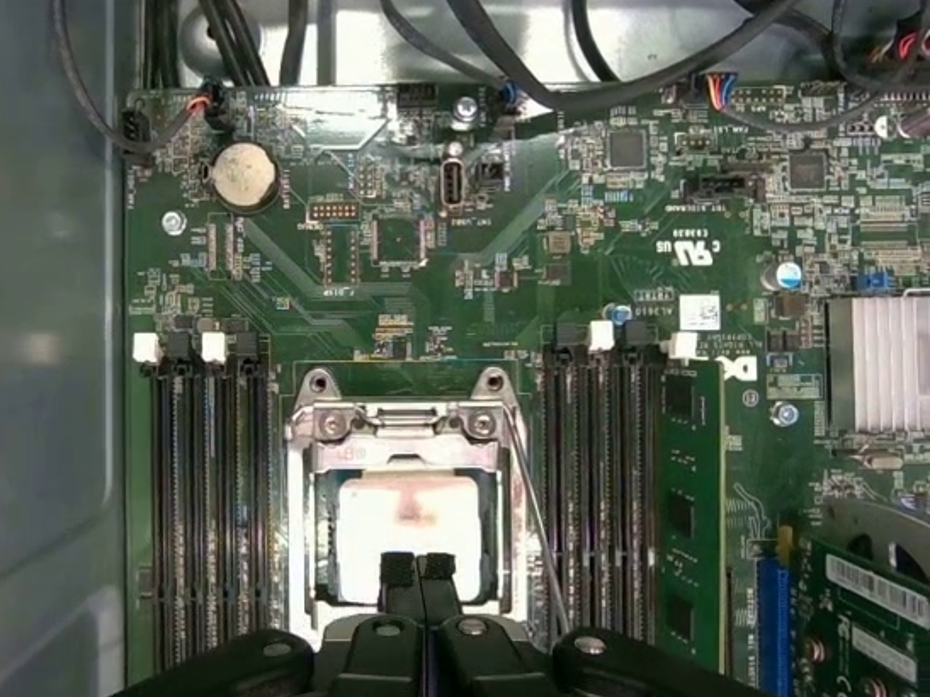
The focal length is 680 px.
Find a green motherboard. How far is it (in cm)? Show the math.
Location: (633, 271)
Edges: (126, 391), (832, 391)
Size in pixels = 832 - 126 = 706 px
True size ≈ 22.5 cm
Distance = focal length · true size / size in pixels = 680 · 22.5 / 706 = 21.7 cm
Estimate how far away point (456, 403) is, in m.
0.210
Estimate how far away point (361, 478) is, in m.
0.208
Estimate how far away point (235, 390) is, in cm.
21.3
